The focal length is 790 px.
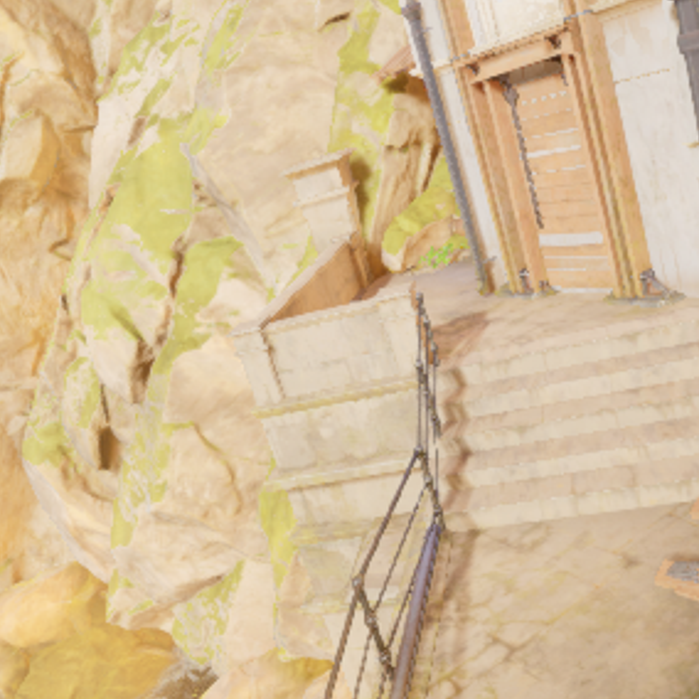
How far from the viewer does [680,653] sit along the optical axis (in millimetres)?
6003

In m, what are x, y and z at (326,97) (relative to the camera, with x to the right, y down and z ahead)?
(-0.54, -5.51, 17.08)

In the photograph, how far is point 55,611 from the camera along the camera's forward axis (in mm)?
22595

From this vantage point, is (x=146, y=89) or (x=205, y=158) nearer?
(x=205, y=158)

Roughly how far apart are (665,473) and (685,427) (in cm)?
65

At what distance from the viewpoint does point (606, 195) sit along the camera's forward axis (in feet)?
32.9

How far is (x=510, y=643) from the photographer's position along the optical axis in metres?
6.61

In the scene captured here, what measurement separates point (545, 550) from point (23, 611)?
19.4m

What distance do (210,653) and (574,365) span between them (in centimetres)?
1501

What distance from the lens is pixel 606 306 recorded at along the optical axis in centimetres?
1060

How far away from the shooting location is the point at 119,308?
1898cm

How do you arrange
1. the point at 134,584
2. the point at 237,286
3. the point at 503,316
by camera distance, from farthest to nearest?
the point at 134,584 > the point at 237,286 > the point at 503,316

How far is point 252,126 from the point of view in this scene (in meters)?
17.0

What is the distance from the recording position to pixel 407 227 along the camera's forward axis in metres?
16.0

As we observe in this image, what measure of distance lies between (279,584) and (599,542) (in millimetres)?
10747

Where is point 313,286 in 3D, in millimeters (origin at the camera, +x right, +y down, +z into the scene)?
(-624, -1060, 13157)

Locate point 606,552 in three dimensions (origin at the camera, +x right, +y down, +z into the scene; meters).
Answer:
(2.35, 1.86, 7.38)

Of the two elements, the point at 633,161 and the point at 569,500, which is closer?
the point at 569,500

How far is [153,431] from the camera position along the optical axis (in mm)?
18787

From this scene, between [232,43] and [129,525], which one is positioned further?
[129,525]

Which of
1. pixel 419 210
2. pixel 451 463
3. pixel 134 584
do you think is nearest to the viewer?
pixel 451 463

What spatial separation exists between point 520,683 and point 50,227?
60.7 ft

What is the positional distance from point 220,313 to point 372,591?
9.99m
